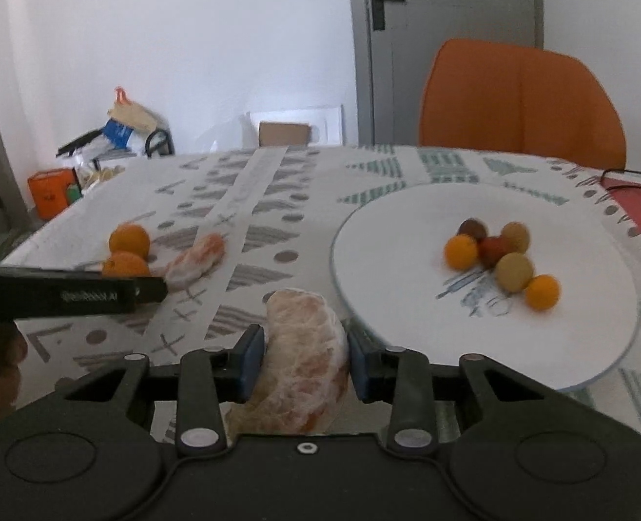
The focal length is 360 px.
Give me the range from the camera to the spot at [165, 144]. Report lengths in m.
=> Looking through the camera, the spot at [165, 144] is about 1.72 meters away.
What's the camera's distance to the spot at [380, 31]? Report lengths in m.
=> The spot at [380, 31] sits 1.33 meters from the camera.
Guess how far the spot at [291, 126] is from the lens. Report lengths in m.
=> The depth of the spot at [291, 126] is 1.60 meters.
Please report the distance between the lens and the spot at [105, 162]. Report lengths in m.
=> The range from the camera to the spot at [105, 162] is 1.71 meters.
Estimate depth: the spot at [493, 291]. Report lengths in m.
=> The spot at [493, 291] has a depth from the camera of 0.23 meters.
From the camera's viewpoint, is the spot at [426, 209] closer in than the spot at [82, 425]?
=> No
How far apart, point to point, are the spot at [82, 425] and the spot at [165, 144]? Report lengths in m.
=> A straight line from the spot at [82, 425] to the spot at [165, 144] would be 1.94 meters long.
